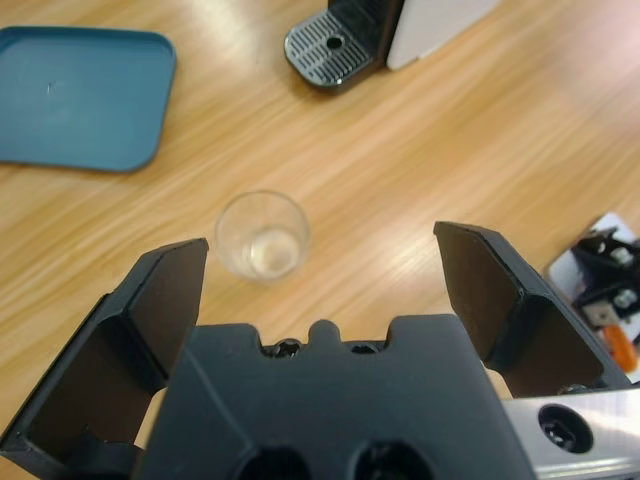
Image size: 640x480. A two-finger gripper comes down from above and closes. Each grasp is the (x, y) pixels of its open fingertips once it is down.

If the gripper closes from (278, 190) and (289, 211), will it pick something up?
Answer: No

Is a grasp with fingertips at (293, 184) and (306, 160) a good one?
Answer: No

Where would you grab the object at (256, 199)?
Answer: [[275, 212], [288, 187]]

